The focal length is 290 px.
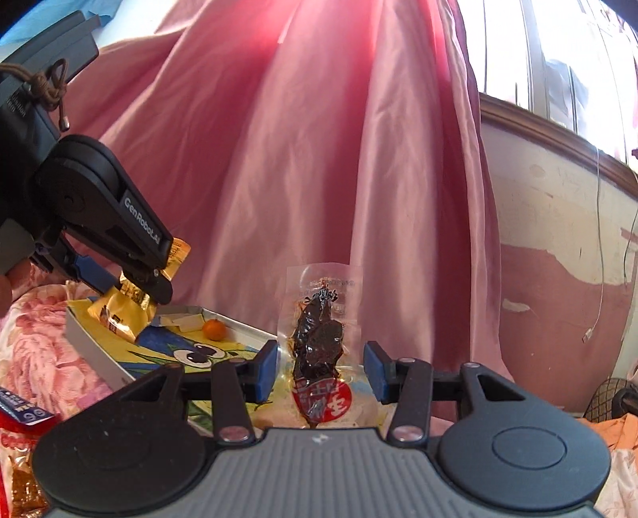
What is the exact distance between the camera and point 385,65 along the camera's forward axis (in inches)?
12.44

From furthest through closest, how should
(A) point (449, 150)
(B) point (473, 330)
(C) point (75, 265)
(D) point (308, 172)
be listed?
(D) point (308, 172)
(A) point (449, 150)
(B) point (473, 330)
(C) point (75, 265)

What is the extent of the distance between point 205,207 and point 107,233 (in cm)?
48.0

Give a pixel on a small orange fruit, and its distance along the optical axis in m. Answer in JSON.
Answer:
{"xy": [214, 330], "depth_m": 0.411}

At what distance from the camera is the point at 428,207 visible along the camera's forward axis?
33.2cm

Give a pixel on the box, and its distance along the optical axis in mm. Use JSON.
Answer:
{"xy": [96, 355], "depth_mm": 196}

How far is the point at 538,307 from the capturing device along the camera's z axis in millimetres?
459

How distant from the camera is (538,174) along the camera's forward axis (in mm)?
440

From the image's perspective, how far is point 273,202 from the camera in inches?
16.59

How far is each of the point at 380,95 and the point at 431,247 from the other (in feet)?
0.681

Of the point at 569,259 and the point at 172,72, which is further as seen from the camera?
the point at 569,259

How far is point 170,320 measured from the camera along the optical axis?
1.286ft

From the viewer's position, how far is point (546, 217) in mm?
445

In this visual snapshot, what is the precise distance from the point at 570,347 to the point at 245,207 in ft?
2.244

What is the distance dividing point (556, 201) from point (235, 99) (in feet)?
2.158

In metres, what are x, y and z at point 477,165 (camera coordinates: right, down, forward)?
(0.184, -0.133, 0.298)

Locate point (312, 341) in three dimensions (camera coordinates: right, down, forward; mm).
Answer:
(-4, 30, 135)

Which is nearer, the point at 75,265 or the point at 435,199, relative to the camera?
the point at 75,265

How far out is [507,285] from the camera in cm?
47.1
